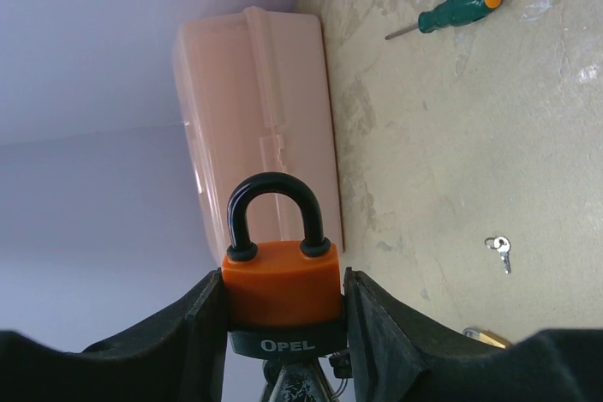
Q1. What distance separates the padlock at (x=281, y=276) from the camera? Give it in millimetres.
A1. 128 millimetres

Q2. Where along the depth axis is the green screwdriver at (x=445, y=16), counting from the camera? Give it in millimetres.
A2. 321 millimetres

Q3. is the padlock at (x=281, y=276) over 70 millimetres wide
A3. no

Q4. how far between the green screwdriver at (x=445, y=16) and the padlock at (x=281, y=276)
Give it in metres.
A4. 0.30 metres

